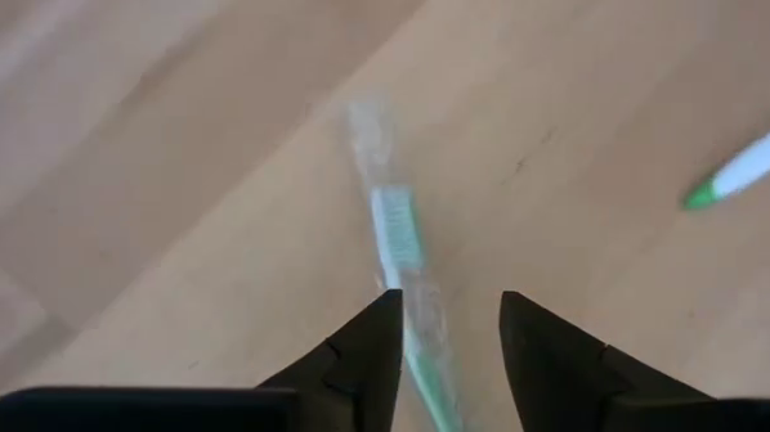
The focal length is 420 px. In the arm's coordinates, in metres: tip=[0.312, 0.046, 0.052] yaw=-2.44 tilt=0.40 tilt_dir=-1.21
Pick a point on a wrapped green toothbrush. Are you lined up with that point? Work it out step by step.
Wrapped green toothbrush: pixel (398, 232)
Where the gripper would land: (416, 287)
Error right in the picture ≈ -0.008 m
Error up in the picture ≈ 0.022 m
Picture right, in the arm's axes = (cos(yaw), sin(yaw)) = (cos(-2.44), sin(-2.44)) = (-0.764, -0.645)
Picture up, in the arm's axes = (-sin(yaw), cos(yaw)) = (0.645, -0.764)
Move = error right × picture right + error up × picture up = -0.008 × (-0.764, -0.645) + 0.022 × (0.645, -0.764) = (0.020, -0.012) m
Goal = tip + move = (0.312, 0.046) + (0.020, -0.012) = (0.332, 0.034) m
Length of the move = √(0.020² + (-0.012)²) = 0.023 m
Lined up (within 0.02 m)? 0.023 ≥ 0.02, so no
